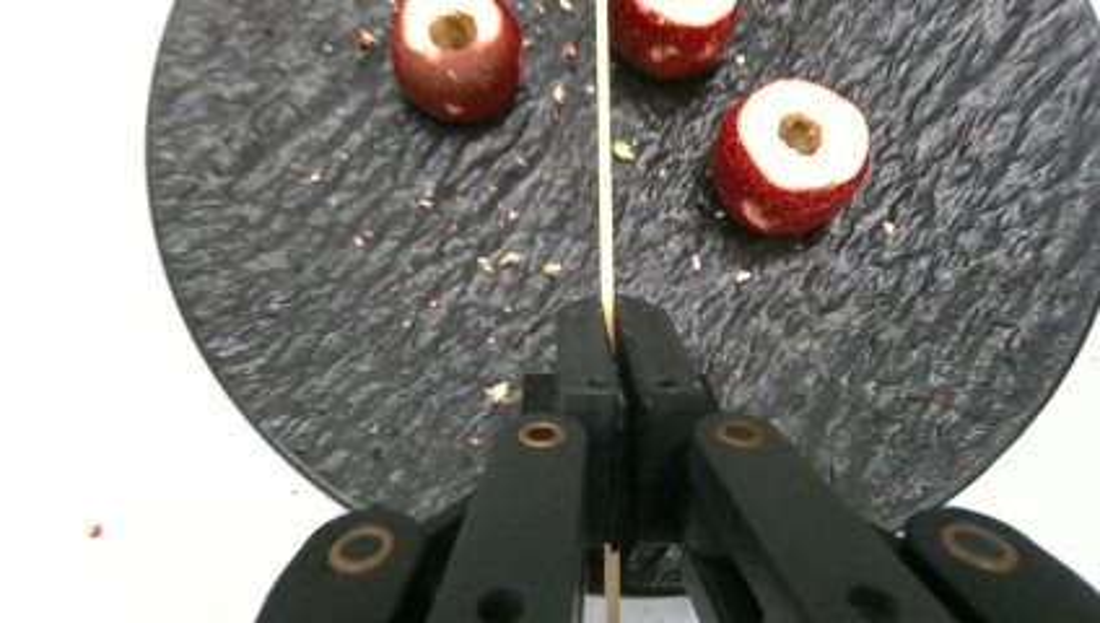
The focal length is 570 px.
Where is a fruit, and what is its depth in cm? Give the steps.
Position in the image: (792, 141)
Edges: (712, 155), (867, 155)
Apparent size = 867 - 712 = 155 px
Physical size ≈ 3.0 cm
Depth = focal length × physical size / apparent size = 570 × 3.0 / 155 = 11.0 cm
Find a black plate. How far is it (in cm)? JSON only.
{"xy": [896, 343], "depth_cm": 11.5}
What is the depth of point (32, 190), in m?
0.14
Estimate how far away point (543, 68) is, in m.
0.14
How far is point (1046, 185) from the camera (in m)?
0.12
